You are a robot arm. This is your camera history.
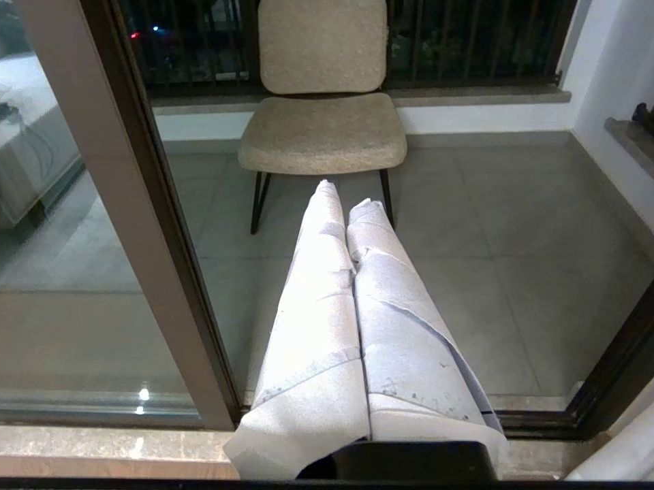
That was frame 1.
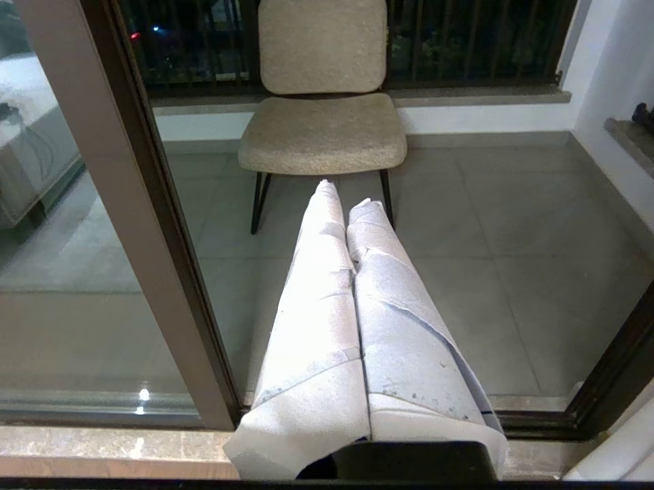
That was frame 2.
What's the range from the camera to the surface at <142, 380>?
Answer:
approx. 1.07m
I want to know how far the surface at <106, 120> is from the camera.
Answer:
approx. 0.54m
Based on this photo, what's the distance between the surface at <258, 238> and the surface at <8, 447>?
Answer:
approx. 1.01m
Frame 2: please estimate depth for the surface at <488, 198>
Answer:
approx. 1.85m
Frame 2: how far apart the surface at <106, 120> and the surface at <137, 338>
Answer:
approx. 0.55m
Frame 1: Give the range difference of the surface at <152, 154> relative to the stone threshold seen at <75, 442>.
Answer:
approx. -0.52m
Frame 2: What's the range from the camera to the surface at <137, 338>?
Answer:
approx. 0.93m
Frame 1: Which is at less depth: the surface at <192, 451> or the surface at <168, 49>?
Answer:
the surface at <192, 451>
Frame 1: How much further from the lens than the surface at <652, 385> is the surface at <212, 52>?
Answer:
approx. 1.21m
